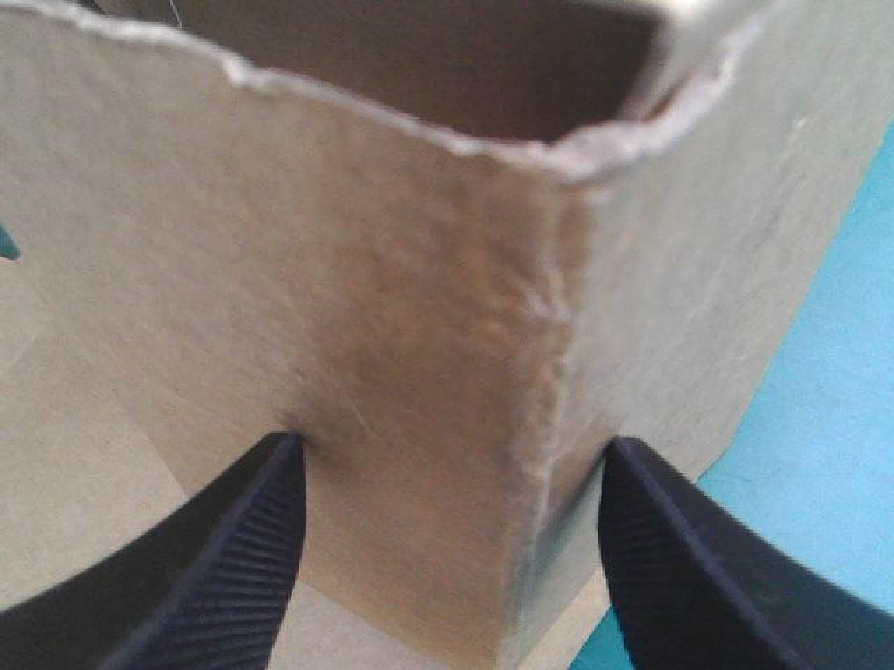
1. In the end effector's frame, what displacement reaches the box located at (348, 348)?
left 1.5 centimeters, up 3.4 centimeters, back 1.7 centimeters
